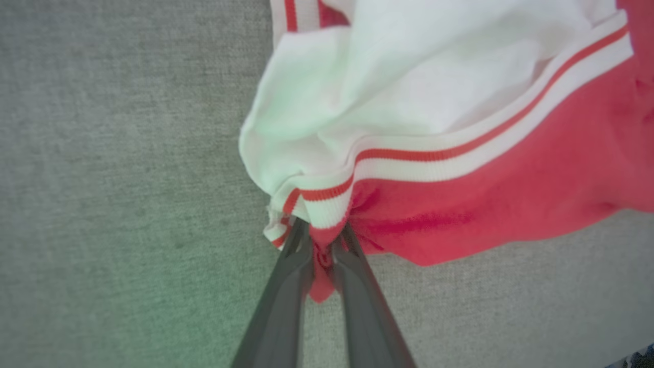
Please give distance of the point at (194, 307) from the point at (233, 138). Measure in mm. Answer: around 65 mm
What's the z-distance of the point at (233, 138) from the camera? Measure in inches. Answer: around 3.3 in
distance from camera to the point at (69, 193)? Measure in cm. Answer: around 7.7 cm
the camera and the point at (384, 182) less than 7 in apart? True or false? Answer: true
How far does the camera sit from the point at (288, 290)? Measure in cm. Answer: around 6.6 cm
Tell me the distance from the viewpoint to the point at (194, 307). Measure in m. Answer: around 0.093 m
